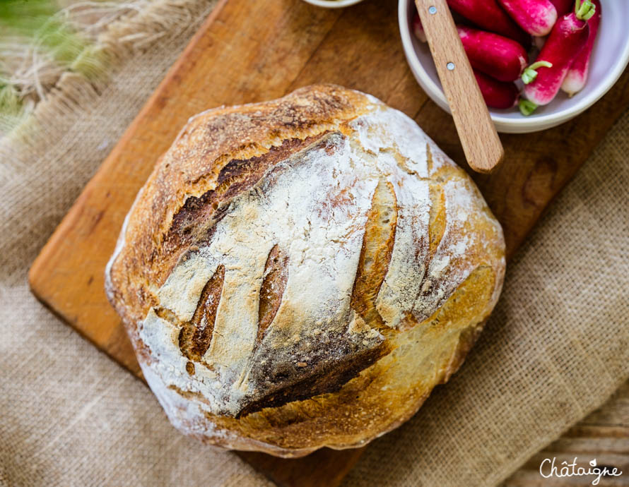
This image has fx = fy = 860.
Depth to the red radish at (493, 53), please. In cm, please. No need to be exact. ~51cm
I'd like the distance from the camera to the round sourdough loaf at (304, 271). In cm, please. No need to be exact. ~48cm
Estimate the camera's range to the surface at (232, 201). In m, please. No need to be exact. ~0.49m
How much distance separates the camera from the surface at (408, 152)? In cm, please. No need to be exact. ~51cm
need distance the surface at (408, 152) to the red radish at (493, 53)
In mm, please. ~77mm
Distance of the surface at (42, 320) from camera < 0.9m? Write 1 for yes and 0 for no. 1
